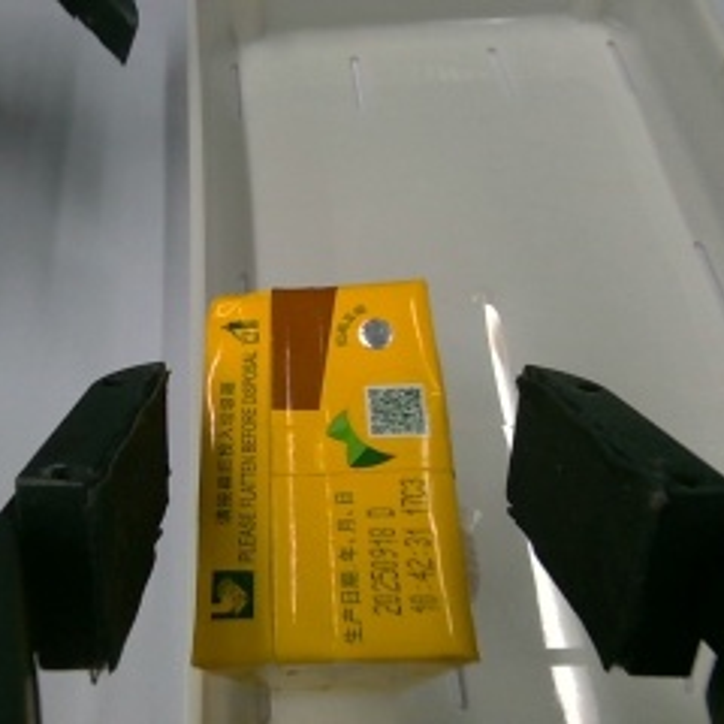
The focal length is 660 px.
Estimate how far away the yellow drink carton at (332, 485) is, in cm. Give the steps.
Real size ≈ 3.9 cm
Opposite edges: (201, 494), (451, 477)
Size in pixels = √((451 − 201)² + (494 − 477)²) = 251 px
Depth = focal length × real size / size in pixels = 660 × 3.9 / 251 = 10.3 cm
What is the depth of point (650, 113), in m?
0.283
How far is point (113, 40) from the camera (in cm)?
22.9
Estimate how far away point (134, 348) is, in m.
0.241
